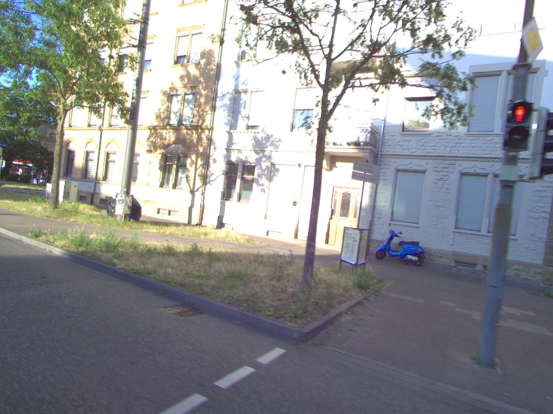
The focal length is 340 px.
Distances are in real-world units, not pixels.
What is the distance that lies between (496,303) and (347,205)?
43.1 ft

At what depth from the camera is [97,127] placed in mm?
23784

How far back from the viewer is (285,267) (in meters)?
7.31

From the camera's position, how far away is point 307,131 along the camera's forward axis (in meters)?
5.77

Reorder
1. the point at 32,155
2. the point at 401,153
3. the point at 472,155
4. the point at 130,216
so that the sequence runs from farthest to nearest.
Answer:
the point at 32,155
the point at 130,216
the point at 401,153
the point at 472,155

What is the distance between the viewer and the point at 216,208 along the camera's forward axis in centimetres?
1816

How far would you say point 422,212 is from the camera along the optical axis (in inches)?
511

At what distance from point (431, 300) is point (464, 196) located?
270 inches

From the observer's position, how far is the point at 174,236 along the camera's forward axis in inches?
467

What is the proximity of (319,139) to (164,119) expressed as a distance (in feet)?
54.7

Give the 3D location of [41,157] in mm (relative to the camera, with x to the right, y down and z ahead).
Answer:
(-36297, -7444, 54623)

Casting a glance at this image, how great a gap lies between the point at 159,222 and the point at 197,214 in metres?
2.60

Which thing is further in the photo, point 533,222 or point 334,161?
point 334,161

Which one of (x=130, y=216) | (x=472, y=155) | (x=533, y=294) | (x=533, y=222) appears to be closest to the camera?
(x=533, y=294)

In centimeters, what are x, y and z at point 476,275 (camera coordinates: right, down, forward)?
(711, 235, 1182)

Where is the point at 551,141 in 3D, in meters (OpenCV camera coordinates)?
(3.21, -0.74, 3.88)

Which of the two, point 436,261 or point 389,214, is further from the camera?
point 389,214

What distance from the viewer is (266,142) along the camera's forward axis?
16.9 metres

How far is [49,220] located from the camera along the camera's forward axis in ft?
38.1

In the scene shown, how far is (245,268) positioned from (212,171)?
11925 millimetres

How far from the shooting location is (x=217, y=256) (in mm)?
8701

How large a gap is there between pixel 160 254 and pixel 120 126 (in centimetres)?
1754
